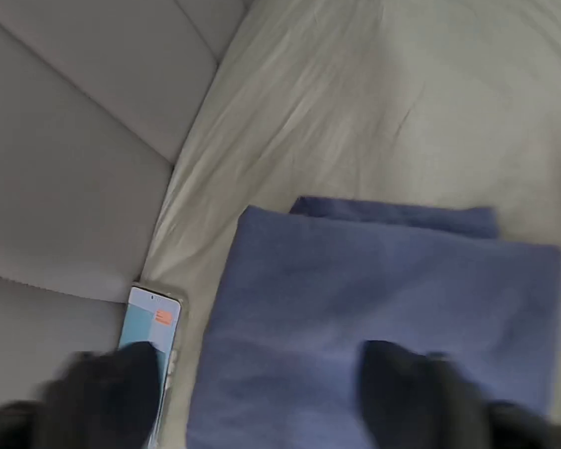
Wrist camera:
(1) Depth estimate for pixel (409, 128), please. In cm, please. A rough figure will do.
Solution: I'd estimate 21 centimetres.
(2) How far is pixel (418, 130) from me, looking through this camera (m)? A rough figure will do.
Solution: About 0.21 metres.
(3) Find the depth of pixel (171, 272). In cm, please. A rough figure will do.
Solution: Around 25 centimetres.
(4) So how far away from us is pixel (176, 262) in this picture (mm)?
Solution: Somewhere near 252 millimetres.
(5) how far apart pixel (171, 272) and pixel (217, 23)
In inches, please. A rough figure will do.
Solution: Roughly 13 inches in a straight line.
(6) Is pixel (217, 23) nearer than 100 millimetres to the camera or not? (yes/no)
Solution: no
